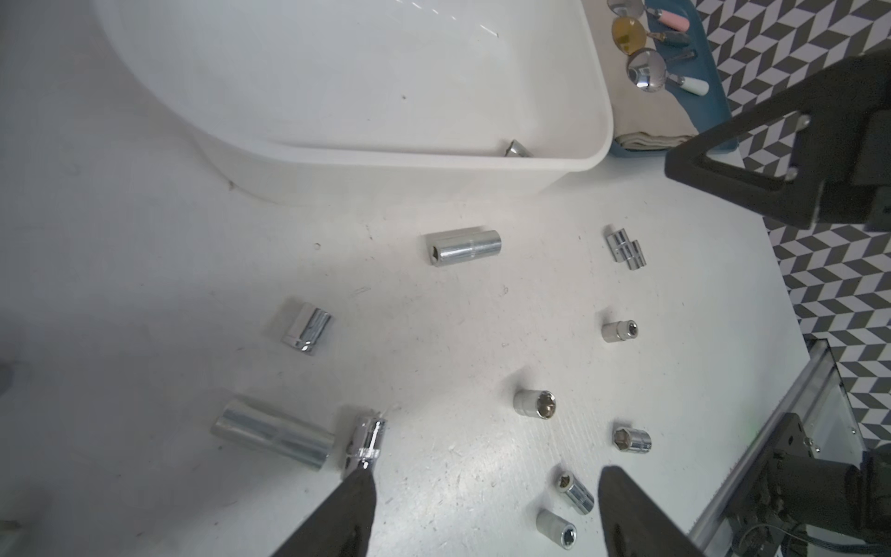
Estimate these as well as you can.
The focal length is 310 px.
left or right the long socket seen at (272, 437) = Left
the short socket seen at (365, 442) from gripper fingertips = 77 mm
end effector to the long socket seen at (272, 437) axial = 32 mm
